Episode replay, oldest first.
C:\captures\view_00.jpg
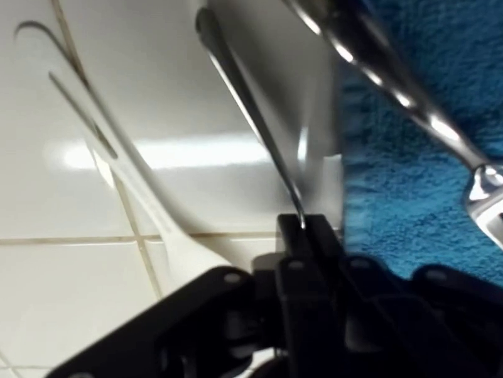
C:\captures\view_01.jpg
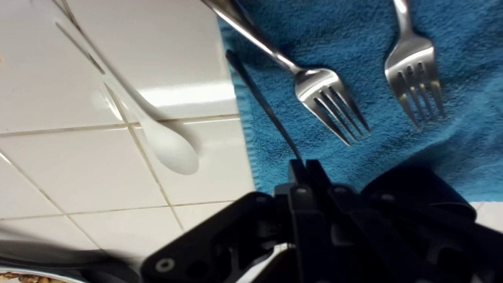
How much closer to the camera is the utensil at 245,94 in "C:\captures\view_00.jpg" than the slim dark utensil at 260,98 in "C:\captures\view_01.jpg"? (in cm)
5 cm
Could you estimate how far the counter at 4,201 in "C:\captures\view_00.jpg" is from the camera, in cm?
18 cm
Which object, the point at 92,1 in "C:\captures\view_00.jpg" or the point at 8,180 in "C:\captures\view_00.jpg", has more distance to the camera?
the point at 8,180 in "C:\captures\view_00.jpg"
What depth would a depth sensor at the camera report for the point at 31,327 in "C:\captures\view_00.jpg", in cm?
25 cm
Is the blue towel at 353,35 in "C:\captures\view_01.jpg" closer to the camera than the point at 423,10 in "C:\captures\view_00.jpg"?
no
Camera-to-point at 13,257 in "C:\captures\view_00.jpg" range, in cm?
20 cm
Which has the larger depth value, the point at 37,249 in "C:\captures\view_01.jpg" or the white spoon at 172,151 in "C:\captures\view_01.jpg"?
the point at 37,249 in "C:\captures\view_01.jpg"
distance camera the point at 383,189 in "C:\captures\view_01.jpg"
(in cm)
25 cm
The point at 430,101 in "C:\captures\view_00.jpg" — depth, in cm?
14 cm
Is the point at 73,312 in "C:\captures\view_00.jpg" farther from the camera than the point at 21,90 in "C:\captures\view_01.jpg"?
yes
